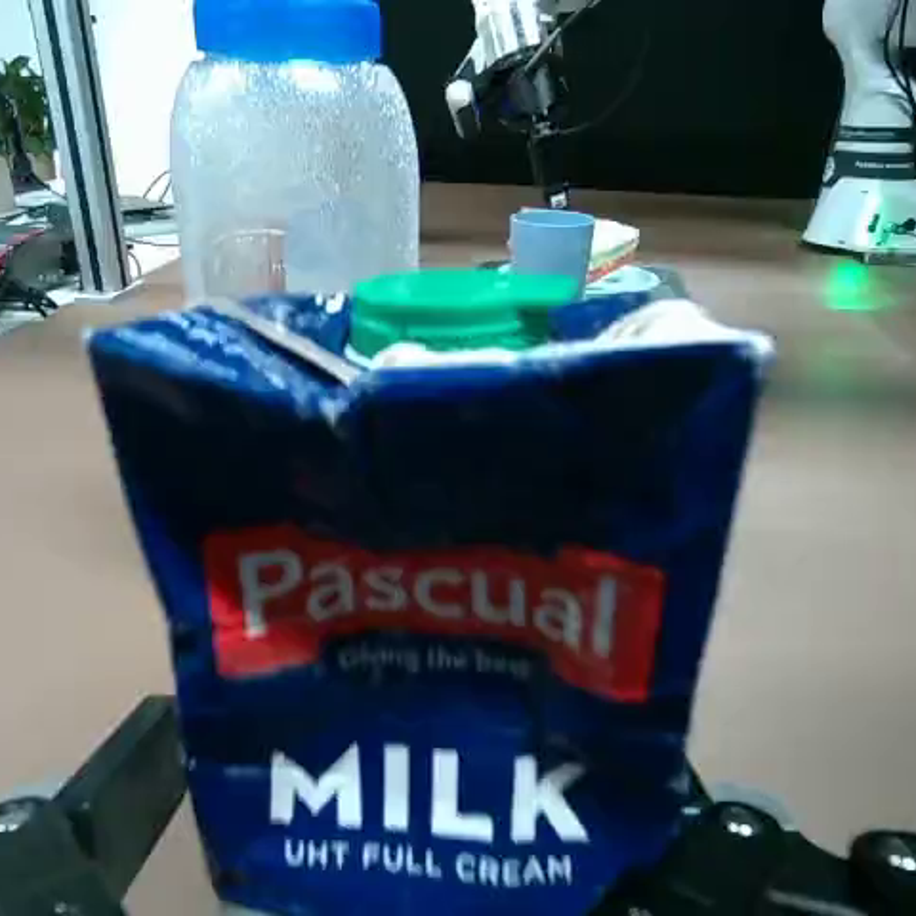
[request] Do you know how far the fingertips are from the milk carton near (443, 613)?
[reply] 82 millimeters.
